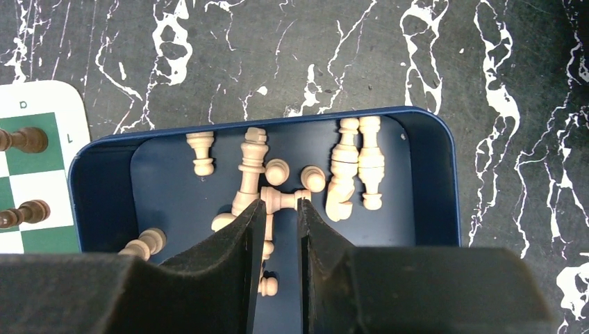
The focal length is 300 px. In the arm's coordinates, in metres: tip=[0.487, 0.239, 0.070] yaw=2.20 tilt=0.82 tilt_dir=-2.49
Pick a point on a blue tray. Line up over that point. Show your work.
Blue tray: pixel (137, 189)
Spot straight below the gripper: (282, 195)
Gap right in the image ≈ -0.095 m
Gap up in the image ≈ 0.002 m
Image right, in the arm's axes = (cos(yaw), sin(yaw)) = (cos(2.20), sin(2.20)) = (-0.589, 0.808)
Image up, in the arm's axes = (-sin(yaw), cos(yaw)) = (-0.808, -0.589)
Move = gap right × image right + gap up × image up = -0.095 × (-0.589, 0.808) + 0.002 × (-0.808, -0.589) = (0.054, -0.078) m
Goal = tip + move = (0.487, 0.239) + (0.054, -0.078) = (0.541, 0.161) m
Distance to move = √(0.054² + (-0.078)²) = 0.095 m
Lined up before the move (within 0.02 m)? 0.095 ≥ 0.02, so no
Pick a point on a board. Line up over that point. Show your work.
Board: pixel (42, 104)
Spot straight below the gripper: (282, 195)
Gap right in the image ≈ -0.154 m
Gap up in the image ≈ 0.058 m
Image right, in the arm's axes = (cos(yaw), sin(yaw)) = (cos(2.20), sin(2.20)) = (-0.589, 0.808)
Image up, in the arm's axes = (-sin(yaw), cos(yaw)) = (-0.808, -0.589)
Move = gap right × image right + gap up × image up = -0.154 × (-0.589, 0.808) + 0.058 × (-0.808, -0.589) = (0.044, -0.159) m
Goal = tip + move = (0.487, 0.239) + (0.044, -0.159) = (0.531, 0.080) m
Distance to move = √(0.044² + (-0.159)²) = 0.165 m
Lined up before the move (within 0.02 m)? 0.165 ≥ 0.02, so no
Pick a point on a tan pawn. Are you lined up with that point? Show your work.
Tan pawn: pixel (276, 173)
Spot straight below the gripper: (282, 195)
Gap right in the image ≈ -0.003 m
Gap up in the image ≈ 0.013 m
Image right, in the arm's axes = (cos(yaw), sin(yaw)) = (cos(2.20), sin(2.20)) = (-0.589, 0.808)
Image up, in the arm's axes = (-sin(yaw), cos(yaw)) = (-0.808, -0.589)
Move = gap right × image right + gap up × image up = -0.003 × (-0.589, 0.808) + 0.013 × (-0.808, -0.589) = (-0.009, -0.010) m
Goal = tip + move = (0.487, 0.239) + (-0.009, -0.010) = (0.478, 0.229) m
Distance to move = √((-0.009)² + (-0.010)²) = 0.013 m
Lined up (within 0.02 m)? 0.013 < 0.02, so yes
